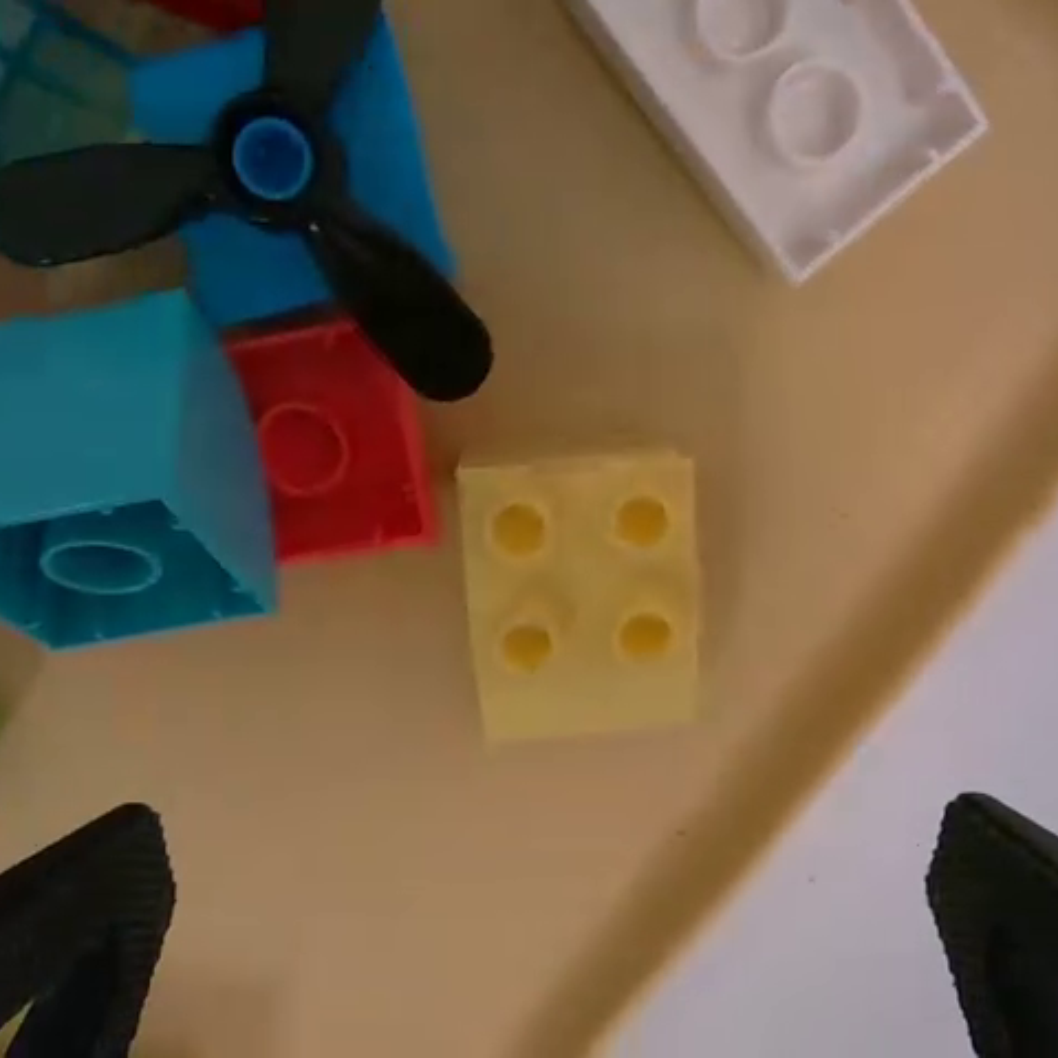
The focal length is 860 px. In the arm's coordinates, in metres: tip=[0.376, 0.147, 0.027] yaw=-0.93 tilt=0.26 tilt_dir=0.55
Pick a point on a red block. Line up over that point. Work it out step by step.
Red block: at (327, 435)
Going straight down, the gripper lands at: (547, 722)
Error right in the image ≈ -0.031 m
Error up in the image ≈ 0.042 m
Image right, in the arm's axes = (cos(yaw), sin(yaw)) = (cos(-0.93), sin(-0.93)) = (0.598, -0.802)
Image up, in the arm's axes = (-sin(yaw), cos(yaw)) = (0.802, 0.598)
Move = error right × image right + error up × image up = -0.031 × (0.598, -0.802) + 0.042 × (0.802, 0.598) = (0.015, 0.050) m
New position = tip + move = (0.376, 0.147) + (0.015, 0.050) = (0.391, 0.197) m
Length of the move = √(0.015² + 0.050²) = 0.052 m
Already lined up (within 0.02 m)? 0.052 ≥ 0.02, so no
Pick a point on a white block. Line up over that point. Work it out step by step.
White block: at (796, 113)
Going straight down, the gripper lands at: (547, 722)
Error right in the image ≈ 0.033 m
Error up in the image ≈ 0.085 m
Image right, in the arm's axes = (cos(yaw), sin(yaw)) = (cos(-0.93), sin(-0.93)) = (0.598, -0.802)
Image up, in the arm's axes = (-sin(yaw), cos(yaw)) = (0.802, 0.598)
Move = error right × image right + error up × image up = 0.033 × (0.598, -0.802) + 0.085 × (0.802, 0.598) = (0.088, 0.024) m
New position = tip + move = (0.376, 0.147) + (0.088, 0.024) = (0.464, 0.171) m
Length of the move = √(0.088² + 0.024²) = 0.091 m
Already lined up (within 0.02 m)? 0.091 ≥ 0.02, so no
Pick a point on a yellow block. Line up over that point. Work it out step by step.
Yellow block: at (585, 596)
Going straight down, the gripper lands at: (547, 722)
Error right in the image ≈ 0.005 m
Error up in the image ≈ 0.020 m
Image right, in the arm's axes = (cos(yaw), sin(yaw)) = (cos(-0.93), sin(-0.93)) = (0.598, -0.802)
Image up, in the arm's axes = (-sin(yaw), cos(yaw)) = (0.802, 0.598)
Move = error right × image right + error up × image up = 0.005 × (0.598, -0.802) + 0.020 × (0.802, 0.598) = (0.019, 0.008) m
New position = tip + move = (0.376, 0.147) + (0.019, 0.008) = (0.395, 0.155) m
Length of the move = √(0.019² + 0.008²) = 0.021 m
Already lined up (within 0.02 m)? 0.021 ≥ 0.02, so no
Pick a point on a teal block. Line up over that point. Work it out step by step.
Teal block: at (80, 461)
Going straight down, the gripper lands at: (547, 722)
Error right in the image ≈ -0.053 m
Error up in the image ≈ 0.042 m
Image right, in the arm's axes = (cos(yaw), sin(yaw)) = (cos(-0.93), sin(-0.93)) = (0.598, -0.802)
Image up, in the arm's axes = (-sin(yaw), cos(yaw)) = (0.802, 0.598)
Move = error right × image right + error up × image up = -0.053 × (0.598, -0.802) + 0.042 × (0.802, 0.598) = (0.002, 0.068) m
New position = tip + move = (0.376, 0.147) + (0.002, 0.068) = (0.378, 0.215) m
Length of the move = √(0.002² + 0.068²) = 0.068 m
Already lined up (within 0.02 m)? 0.068 ≥ 0.02, so no
